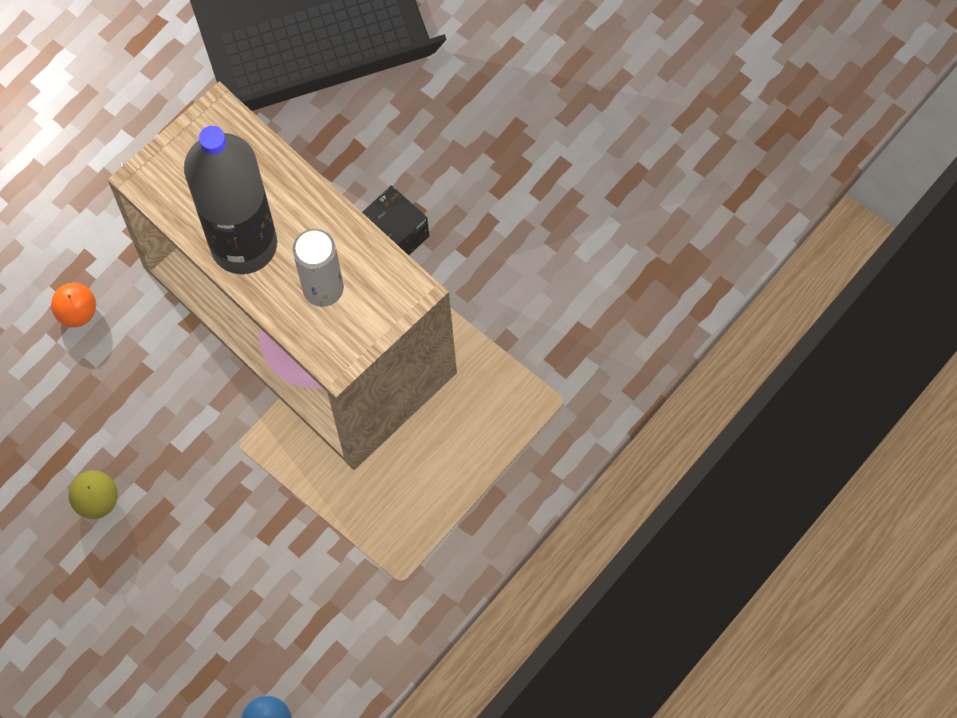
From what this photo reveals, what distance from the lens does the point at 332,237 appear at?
3029 mm

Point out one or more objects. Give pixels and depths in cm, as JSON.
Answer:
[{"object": "laptop", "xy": [307, 43], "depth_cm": 345.7}]

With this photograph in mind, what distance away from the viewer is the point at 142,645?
3.155m

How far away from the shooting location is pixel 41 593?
10.446 ft

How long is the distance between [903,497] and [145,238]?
157.7 centimetres

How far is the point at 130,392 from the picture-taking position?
10.774 ft

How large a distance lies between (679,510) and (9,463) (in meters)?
1.007

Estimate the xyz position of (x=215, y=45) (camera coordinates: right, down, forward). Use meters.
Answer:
(-0.389, -0.463, 3.460)

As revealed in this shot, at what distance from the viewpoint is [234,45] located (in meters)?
3.458

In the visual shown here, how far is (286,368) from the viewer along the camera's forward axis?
10.682 ft

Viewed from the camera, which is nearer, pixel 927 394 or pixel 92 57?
pixel 92 57

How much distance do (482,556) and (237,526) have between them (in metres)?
0.340

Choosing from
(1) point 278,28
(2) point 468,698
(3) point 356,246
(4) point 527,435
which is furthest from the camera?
(2) point 468,698

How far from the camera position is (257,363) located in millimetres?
3272

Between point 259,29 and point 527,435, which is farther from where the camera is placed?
point 259,29

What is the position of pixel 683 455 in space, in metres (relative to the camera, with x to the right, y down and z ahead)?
(0.368, 0.172, 4.191)

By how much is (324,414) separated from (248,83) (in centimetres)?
53.3

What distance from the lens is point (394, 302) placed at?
299.5cm
